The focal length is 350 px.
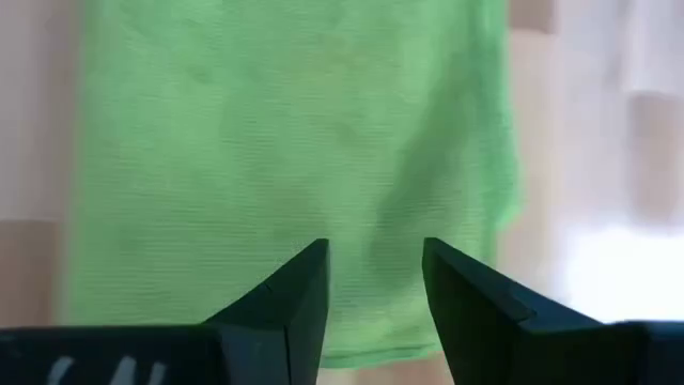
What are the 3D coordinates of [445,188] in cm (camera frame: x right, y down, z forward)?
(3.9, -0.2, 13.3)

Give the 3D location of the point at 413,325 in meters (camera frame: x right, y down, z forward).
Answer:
(0.025, 0.049, 0.129)

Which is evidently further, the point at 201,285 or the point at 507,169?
the point at 507,169

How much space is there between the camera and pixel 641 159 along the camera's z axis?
0.170 metres

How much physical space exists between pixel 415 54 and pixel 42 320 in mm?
157

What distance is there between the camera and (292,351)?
6.0 centimetres

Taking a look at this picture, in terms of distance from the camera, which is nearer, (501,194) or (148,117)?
(148,117)

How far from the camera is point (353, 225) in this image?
12.6 centimetres

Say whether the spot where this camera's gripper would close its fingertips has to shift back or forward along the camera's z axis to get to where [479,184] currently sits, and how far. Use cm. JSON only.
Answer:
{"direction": "forward", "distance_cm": 2.9}

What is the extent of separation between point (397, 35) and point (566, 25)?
9.0cm

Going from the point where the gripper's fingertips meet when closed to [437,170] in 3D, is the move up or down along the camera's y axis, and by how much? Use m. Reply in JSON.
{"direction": "up", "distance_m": 0.028}

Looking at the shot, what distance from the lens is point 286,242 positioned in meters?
0.123

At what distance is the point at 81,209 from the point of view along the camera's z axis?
0.357 ft

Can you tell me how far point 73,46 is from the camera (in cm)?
11.1

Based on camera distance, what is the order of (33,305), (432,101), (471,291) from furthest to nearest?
(432,101), (33,305), (471,291)

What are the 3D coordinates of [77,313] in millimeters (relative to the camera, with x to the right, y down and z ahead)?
(-84, 37, 107)

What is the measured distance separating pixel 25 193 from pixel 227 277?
0.066m

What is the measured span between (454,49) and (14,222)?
0.542 feet

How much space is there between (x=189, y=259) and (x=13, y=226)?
0.051m

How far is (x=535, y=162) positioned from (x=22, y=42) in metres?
0.194

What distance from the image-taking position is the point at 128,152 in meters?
0.113

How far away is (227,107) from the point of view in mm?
122

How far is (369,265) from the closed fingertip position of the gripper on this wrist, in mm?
17

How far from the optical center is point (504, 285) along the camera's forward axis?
72 millimetres

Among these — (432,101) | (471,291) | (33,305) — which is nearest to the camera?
(471,291)

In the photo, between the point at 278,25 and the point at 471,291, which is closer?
the point at 471,291

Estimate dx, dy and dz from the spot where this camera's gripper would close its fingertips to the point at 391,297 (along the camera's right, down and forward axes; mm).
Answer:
(6, 19, 16)
